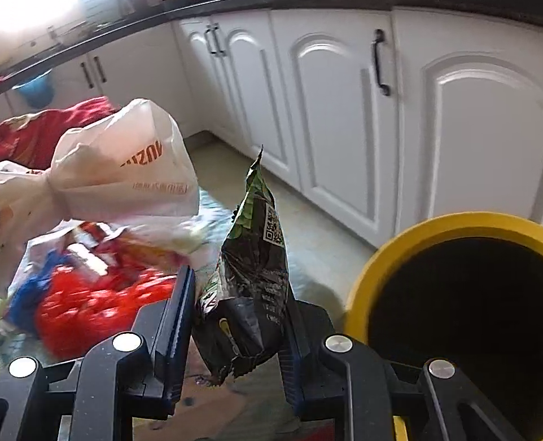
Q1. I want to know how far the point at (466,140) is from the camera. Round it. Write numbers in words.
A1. Forty-nine centimetres.

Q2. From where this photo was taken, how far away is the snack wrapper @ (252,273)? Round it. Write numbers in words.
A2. Ten centimetres.

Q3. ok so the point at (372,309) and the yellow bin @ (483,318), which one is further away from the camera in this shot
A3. The yellow bin @ (483,318).

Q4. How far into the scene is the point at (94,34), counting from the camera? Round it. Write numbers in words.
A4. One hundred forty-two centimetres.

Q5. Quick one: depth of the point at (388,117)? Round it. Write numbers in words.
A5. Sixty-three centimetres.

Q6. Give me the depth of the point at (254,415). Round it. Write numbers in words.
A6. Twenty-two centimetres.

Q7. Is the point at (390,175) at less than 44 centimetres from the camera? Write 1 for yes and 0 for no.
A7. 0

